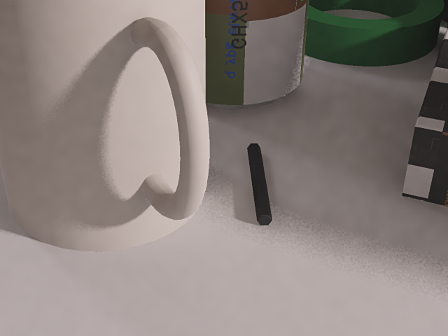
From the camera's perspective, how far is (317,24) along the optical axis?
0.42m

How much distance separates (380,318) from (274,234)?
5.9 centimetres

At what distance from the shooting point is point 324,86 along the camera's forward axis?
0.40 meters

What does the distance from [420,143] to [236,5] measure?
11.1 cm

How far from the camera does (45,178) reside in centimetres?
26.8

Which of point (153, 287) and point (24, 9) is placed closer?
point (24, 9)

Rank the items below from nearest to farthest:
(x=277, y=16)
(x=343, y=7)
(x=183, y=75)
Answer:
(x=183, y=75)
(x=277, y=16)
(x=343, y=7)

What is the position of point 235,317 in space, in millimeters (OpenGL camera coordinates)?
(4, -54, -255)

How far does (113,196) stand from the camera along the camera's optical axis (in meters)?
0.27

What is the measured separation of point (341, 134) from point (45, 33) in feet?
0.58

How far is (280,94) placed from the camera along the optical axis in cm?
37.9

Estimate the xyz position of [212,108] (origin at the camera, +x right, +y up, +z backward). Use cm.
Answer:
(-0.6, 3.2, -38.1)

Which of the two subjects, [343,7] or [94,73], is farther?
[343,7]

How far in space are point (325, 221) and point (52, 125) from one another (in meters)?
0.12

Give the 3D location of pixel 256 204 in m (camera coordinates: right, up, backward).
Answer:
(0.014, -0.016, -0.304)

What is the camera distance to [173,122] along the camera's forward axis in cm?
26.7

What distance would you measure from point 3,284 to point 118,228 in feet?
0.16

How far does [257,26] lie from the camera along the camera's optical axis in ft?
1.15

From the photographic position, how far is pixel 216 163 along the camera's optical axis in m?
0.34

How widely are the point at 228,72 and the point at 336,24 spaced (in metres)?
0.09

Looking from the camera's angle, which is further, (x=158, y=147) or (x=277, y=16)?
(x=277, y=16)

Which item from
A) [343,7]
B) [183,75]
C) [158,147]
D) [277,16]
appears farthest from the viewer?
[343,7]

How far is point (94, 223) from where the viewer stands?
27.6 cm
